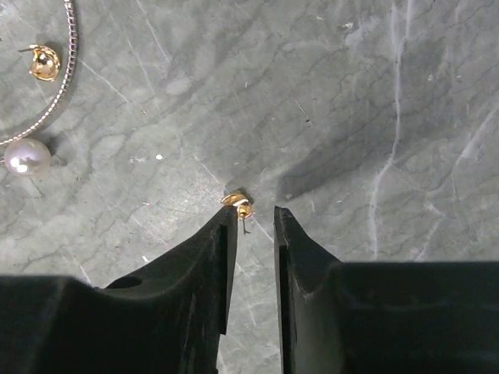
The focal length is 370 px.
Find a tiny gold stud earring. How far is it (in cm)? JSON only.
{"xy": [47, 62], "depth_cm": 13.2}
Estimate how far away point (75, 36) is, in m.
0.128
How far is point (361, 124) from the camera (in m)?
0.144
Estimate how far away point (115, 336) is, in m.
0.044
